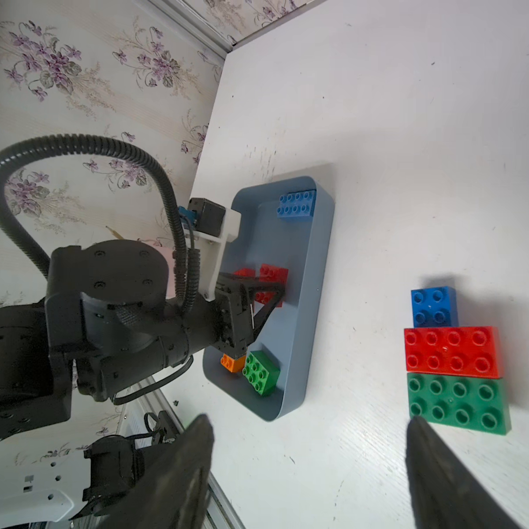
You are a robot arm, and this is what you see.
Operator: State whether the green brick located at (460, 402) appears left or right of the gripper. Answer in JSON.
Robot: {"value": "right"}
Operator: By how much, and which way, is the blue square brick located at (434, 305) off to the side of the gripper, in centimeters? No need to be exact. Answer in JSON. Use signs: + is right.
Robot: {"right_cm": 11}
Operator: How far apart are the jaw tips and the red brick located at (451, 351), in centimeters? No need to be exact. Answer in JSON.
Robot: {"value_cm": 16}
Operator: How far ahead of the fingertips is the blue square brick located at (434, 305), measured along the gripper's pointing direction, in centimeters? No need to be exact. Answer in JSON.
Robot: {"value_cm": 15}
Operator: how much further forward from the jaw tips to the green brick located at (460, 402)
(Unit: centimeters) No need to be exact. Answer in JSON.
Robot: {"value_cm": 8}
